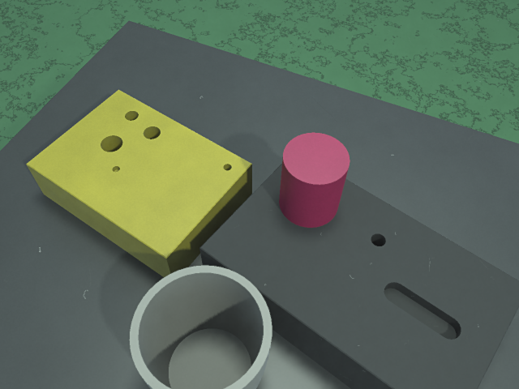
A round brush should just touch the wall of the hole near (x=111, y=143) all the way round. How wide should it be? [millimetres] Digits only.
13
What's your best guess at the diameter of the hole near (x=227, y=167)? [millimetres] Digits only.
5
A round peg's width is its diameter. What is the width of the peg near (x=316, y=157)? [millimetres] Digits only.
33
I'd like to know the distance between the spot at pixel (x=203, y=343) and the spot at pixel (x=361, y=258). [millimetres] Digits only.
94
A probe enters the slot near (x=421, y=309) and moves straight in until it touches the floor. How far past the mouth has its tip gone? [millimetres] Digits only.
7
